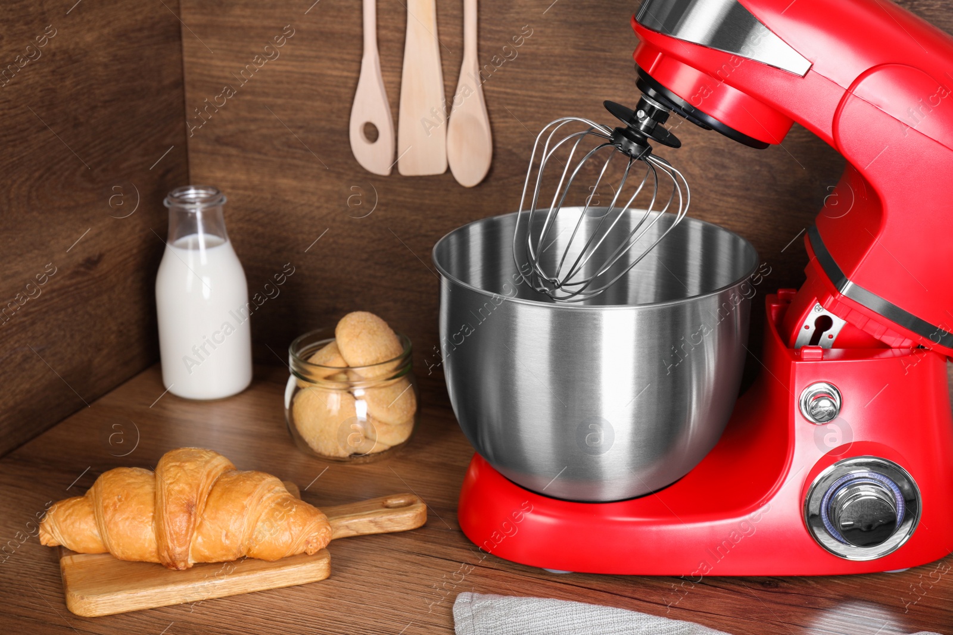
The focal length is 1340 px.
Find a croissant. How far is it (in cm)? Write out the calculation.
Position in the image: (188, 513)
Edge pixels: (47, 513), (325, 516)
Size in the image = √((325 − 47)² + (516 − 513)²) = 278 px
Physical size ≈ 17.3 cm
Distance = focal length × physical size / size in the image = 1340 × 17.3 / 278 = 83.4 cm
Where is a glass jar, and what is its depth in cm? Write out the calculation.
Position in the image: (350, 403)
Edge pixels: (285, 387), (419, 419)
Size in the image = √((419 − 285)² + (419 − 387)²) = 138 px
Physical size ≈ 9.9 cm
Distance = focal length × physical size / size in the image = 1340 × 9.9 / 138 = 96.1 cm
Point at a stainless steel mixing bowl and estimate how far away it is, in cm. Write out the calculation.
Position in the image: (595, 359)
Edge pixels: (444, 368), (744, 350)
Size in the image = √((744 − 444)² + (368 − 350)²) = 301 px
Physical size ≈ 18.1 cm
Distance = focal length × physical size / size in the image = 1340 × 18.1 / 301 = 80.6 cm
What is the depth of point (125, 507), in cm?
83.2
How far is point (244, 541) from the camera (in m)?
0.827
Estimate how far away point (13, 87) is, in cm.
92.5
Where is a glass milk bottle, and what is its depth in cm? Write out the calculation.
Position in the image: (201, 300)
Edge pixels: (193, 185), (209, 397)
Size in the image = √((209 − 193)² + (397 − 185)²) = 213 px
Physical size ≈ 16.4 cm
Distance = focal length × physical size / size in the image = 1340 × 16.4 / 213 = 103.2 cm
